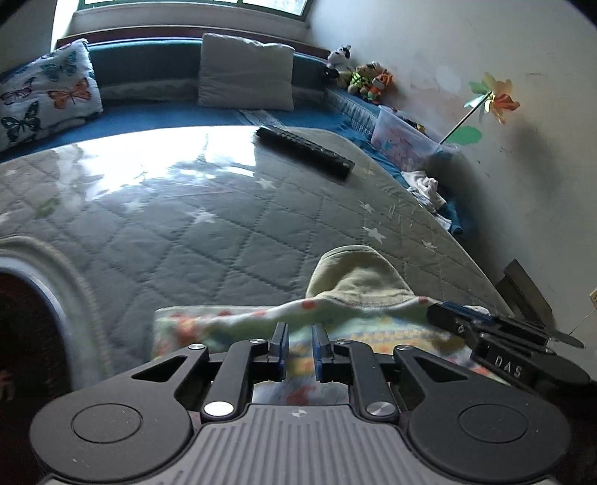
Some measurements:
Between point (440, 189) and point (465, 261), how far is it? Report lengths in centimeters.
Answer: 115.1 cm.
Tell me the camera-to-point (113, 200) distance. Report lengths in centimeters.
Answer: 24.0 cm.
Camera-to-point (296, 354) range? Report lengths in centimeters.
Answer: 17.5 cm.
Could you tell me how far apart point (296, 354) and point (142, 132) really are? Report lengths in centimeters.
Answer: 39.3 cm.
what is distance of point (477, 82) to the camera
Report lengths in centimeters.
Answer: 95.0 cm.
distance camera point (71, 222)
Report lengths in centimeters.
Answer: 20.3 cm.
